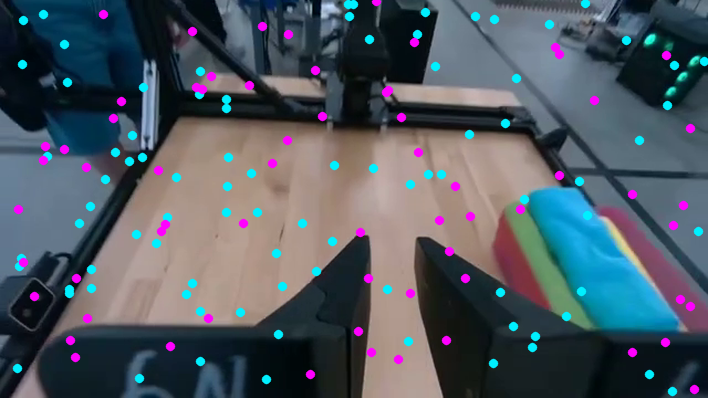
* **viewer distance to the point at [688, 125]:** 2.74 meters
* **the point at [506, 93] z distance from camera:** 0.86 meters
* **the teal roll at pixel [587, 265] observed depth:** 0.38 meters
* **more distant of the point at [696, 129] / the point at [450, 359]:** The point at [696, 129]
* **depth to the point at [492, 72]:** 3.10 meters
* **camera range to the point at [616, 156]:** 2.33 meters
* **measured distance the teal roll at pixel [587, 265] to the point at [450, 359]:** 0.39 meters
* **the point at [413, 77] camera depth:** 2.48 meters
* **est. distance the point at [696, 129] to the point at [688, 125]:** 0.07 meters
